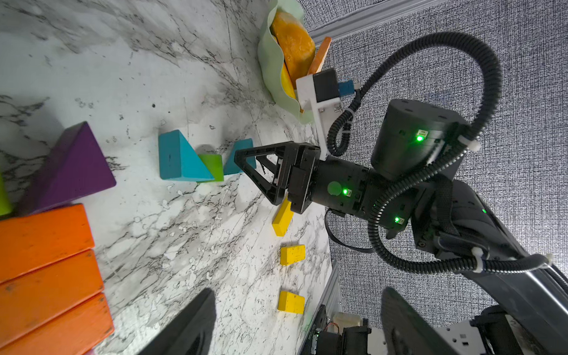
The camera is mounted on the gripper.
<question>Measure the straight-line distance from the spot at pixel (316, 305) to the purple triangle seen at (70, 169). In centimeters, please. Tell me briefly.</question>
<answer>Straight-line distance, the spot at pixel (316, 305) to the purple triangle seen at (70, 169): 55.9 centimeters.</answer>
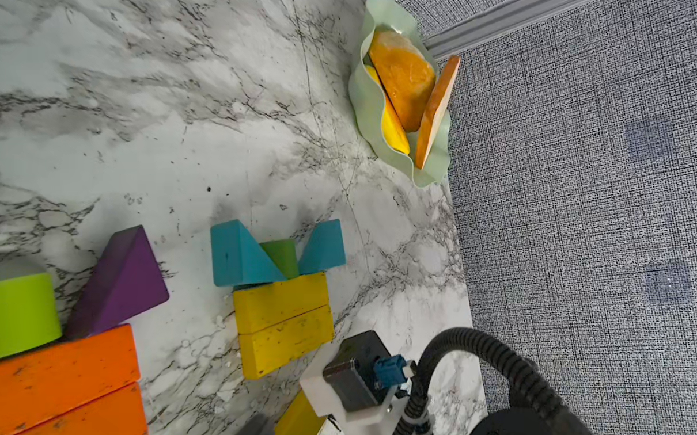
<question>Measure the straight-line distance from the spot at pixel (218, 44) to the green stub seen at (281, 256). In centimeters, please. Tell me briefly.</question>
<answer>Straight-line distance, the spot at pixel (218, 44) to the green stub seen at (281, 256): 16.2 centimeters.</answer>
